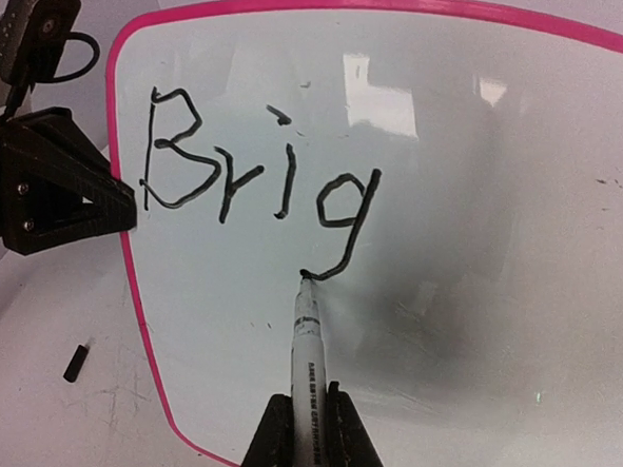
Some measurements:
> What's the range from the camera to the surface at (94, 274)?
The depth is 0.394 m.
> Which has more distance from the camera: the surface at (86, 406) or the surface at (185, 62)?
It would be the surface at (86, 406).
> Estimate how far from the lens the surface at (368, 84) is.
It's roughly 0.103 m from the lens.
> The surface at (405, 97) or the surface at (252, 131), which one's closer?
The nearer one is the surface at (405, 97).
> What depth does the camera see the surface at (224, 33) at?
Close to 0.111 m.
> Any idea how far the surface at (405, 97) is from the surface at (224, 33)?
About 0.066 m, straight-line.
